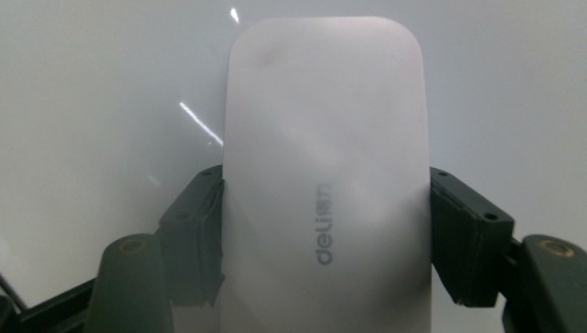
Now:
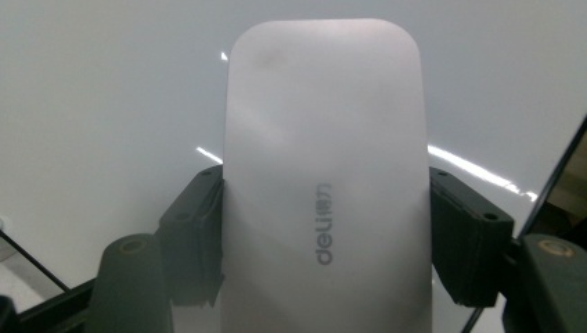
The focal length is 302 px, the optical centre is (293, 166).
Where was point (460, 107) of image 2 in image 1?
out of view
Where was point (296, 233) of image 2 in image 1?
moved
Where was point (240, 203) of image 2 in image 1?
moved
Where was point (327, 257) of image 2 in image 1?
moved
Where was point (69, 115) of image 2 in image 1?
[147, 120]
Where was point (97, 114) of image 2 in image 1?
[195, 133]
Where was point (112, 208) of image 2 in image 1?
hidden
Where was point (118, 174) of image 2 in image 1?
hidden
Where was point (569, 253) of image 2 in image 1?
on the gripper
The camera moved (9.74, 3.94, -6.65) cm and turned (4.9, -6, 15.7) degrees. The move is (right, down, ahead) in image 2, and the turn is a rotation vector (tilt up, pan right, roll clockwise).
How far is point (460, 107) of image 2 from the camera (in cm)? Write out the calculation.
In image 1: out of view, so can't triangulate
Depth: about 15.0 cm
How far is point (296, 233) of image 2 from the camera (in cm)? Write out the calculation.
In image 1: it moved, so can't triangulate
Depth: about 8.4 cm
